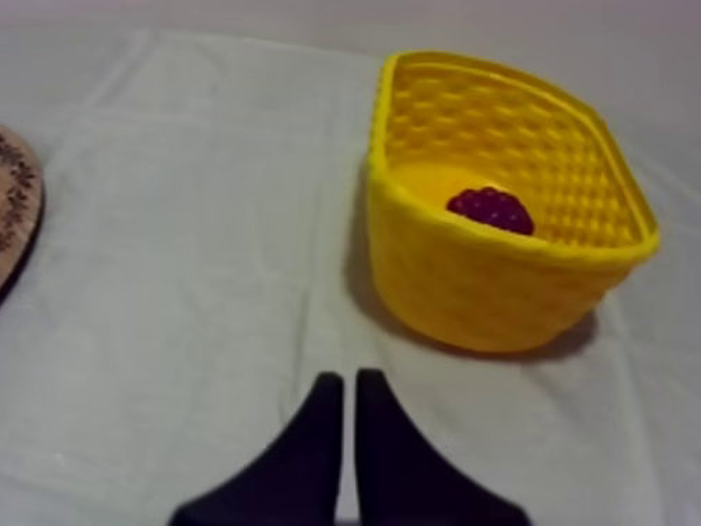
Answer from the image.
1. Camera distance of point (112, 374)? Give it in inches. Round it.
about 11 inches
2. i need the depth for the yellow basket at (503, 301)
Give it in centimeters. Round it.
about 28 centimeters
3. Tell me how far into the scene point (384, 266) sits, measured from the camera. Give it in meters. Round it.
about 0.31 meters
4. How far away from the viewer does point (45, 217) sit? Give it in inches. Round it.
about 14 inches
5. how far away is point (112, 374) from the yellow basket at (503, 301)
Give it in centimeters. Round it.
about 22 centimeters
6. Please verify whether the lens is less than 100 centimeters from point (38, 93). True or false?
true
